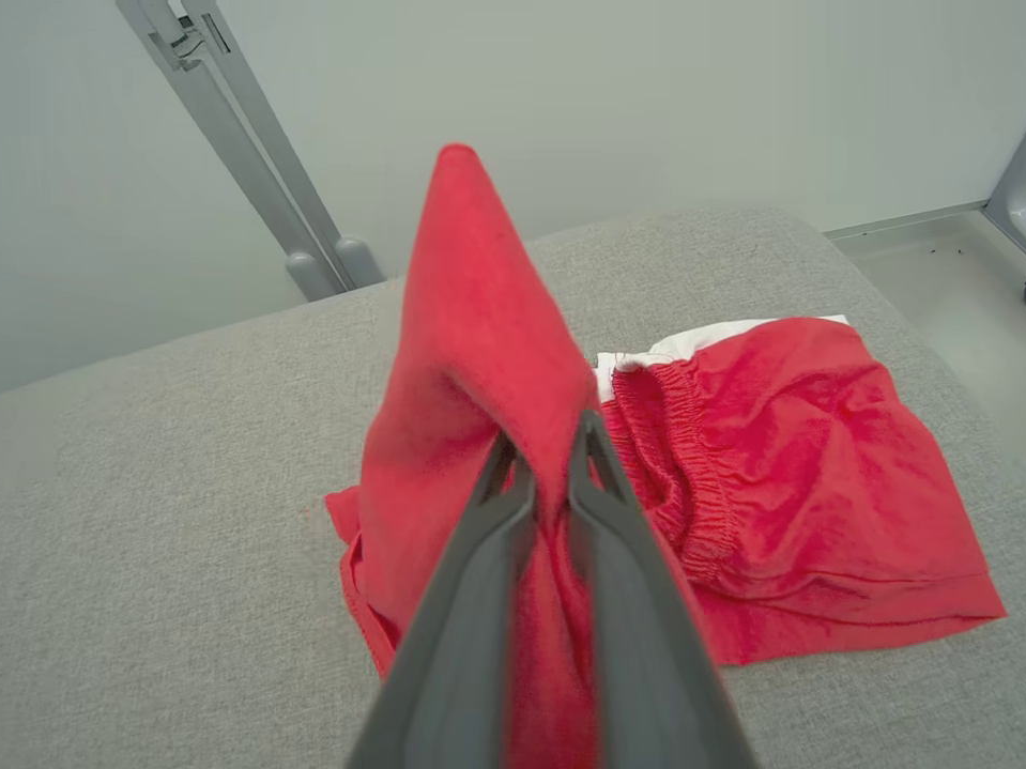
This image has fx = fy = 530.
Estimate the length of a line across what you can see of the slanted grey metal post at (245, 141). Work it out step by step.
Physical span ~ 7.7 cm
Endpoints: (220, 158), (278, 121)
Apparent span = sqrt((278 - 220)**2 + (158 - 121)**2) = 69 px
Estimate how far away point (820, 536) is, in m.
0.21
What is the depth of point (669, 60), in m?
0.56
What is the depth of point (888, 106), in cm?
62.9
